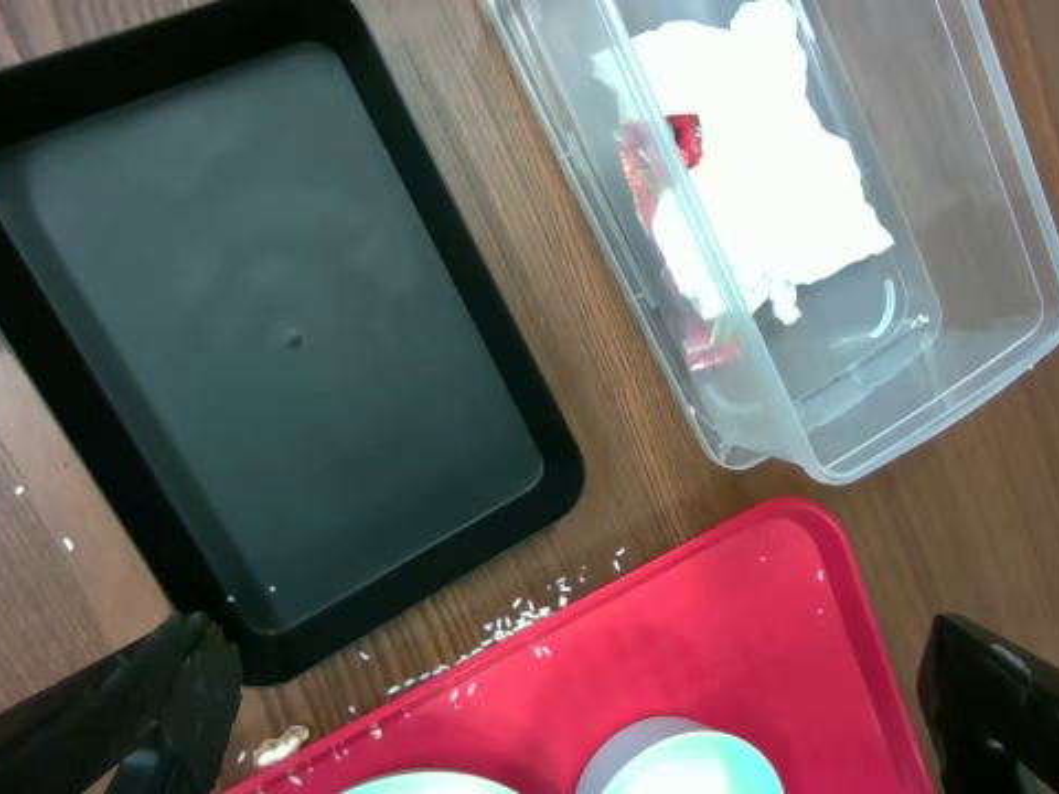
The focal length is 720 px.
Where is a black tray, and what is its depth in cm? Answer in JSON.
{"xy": [177, 186], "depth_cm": 32.8}
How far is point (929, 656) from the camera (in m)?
0.09
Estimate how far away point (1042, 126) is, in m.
0.50
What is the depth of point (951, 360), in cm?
41.7
